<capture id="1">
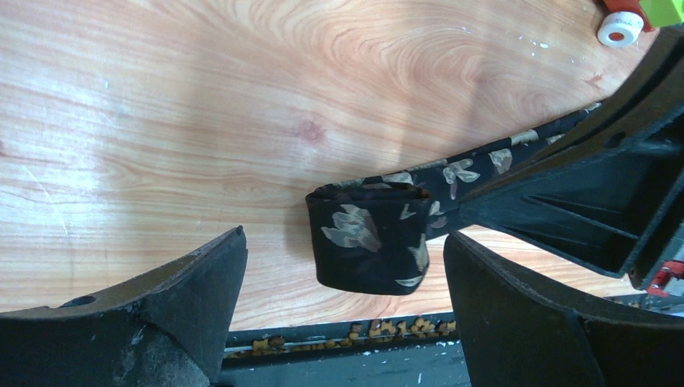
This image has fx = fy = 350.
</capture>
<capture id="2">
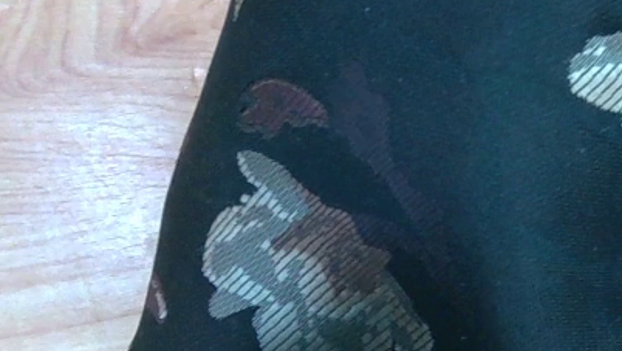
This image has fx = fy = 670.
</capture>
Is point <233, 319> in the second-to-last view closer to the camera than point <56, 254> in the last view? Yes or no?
no
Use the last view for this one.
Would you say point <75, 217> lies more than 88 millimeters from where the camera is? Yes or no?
yes
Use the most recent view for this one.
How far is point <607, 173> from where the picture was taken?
approx. 77 millimeters
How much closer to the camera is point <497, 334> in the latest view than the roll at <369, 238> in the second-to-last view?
98 millimeters
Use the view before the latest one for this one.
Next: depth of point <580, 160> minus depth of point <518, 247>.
approx. -143 millimeters
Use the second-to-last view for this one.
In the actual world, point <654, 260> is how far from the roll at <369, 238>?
approx. 121 millimeters
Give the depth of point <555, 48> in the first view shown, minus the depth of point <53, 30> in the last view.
128 millimeters
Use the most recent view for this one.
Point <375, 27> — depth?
approx. 78 millimeters
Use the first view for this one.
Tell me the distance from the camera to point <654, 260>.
approx. 144 millimeters
